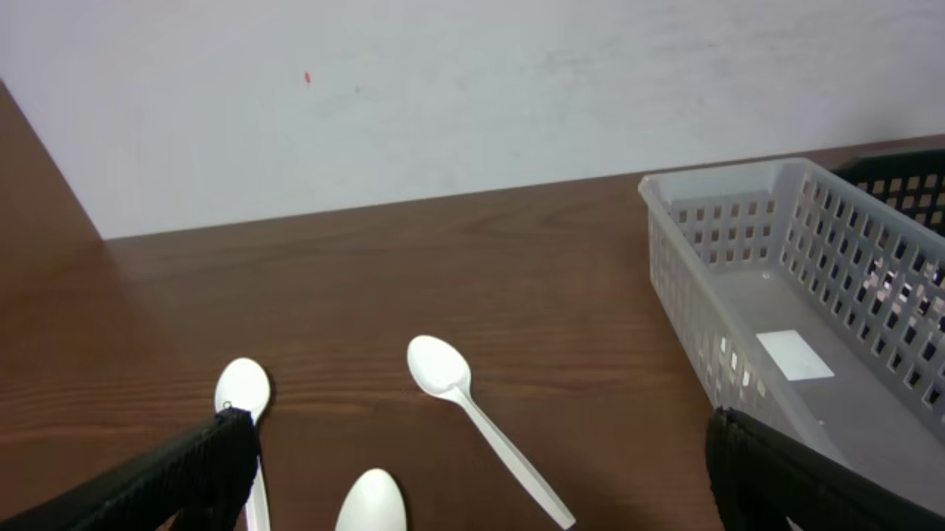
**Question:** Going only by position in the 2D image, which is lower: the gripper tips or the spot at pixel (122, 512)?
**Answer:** the spot at pixel (122, 512)

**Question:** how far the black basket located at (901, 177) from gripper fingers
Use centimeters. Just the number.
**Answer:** 41.3

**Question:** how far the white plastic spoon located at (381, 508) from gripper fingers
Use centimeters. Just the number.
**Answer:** 19.1

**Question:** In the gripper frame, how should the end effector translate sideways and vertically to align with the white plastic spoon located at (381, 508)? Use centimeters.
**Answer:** left: 4.9 / down: 15.5

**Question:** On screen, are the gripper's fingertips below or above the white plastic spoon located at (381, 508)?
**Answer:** above

